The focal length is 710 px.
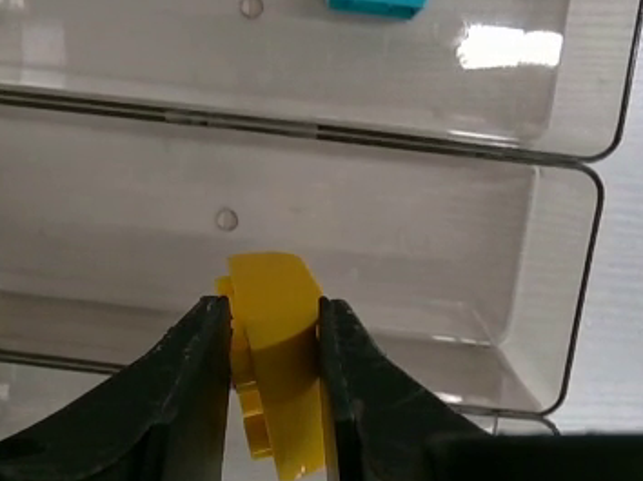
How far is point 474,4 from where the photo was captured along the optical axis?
25.3 centimetres

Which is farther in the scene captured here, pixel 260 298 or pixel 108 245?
pixel 108 245

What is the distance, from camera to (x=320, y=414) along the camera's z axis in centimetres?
14.7

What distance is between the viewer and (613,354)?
279 mm

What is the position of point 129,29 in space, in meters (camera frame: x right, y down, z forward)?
(-0.069, -0.076, 0.254)

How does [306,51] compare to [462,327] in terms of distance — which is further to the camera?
[462,327]

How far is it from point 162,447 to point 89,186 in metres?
0.20

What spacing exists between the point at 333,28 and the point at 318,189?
5.8 centimetres

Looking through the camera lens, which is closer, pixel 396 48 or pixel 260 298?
pixel 260 298

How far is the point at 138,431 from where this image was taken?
0.264 feet

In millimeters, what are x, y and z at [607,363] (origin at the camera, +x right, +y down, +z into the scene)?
(111, 48, 279)

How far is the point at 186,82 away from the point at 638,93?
164 millimetres

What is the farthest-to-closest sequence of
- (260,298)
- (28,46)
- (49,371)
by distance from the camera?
(49,371)
(28,46)
(260,298)

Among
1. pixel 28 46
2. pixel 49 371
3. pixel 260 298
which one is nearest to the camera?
pixel 260 298

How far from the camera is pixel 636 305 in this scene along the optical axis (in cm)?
27.5

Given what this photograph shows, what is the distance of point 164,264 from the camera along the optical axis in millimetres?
270

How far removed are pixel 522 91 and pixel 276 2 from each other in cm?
9.4

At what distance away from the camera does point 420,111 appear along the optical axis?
26.0 cm

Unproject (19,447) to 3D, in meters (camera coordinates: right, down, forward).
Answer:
(-0.032, 0.022, 0.074)

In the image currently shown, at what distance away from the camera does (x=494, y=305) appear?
10.79 inches

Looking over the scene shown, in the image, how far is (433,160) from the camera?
263 mm

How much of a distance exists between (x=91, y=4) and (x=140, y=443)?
0.705 ft
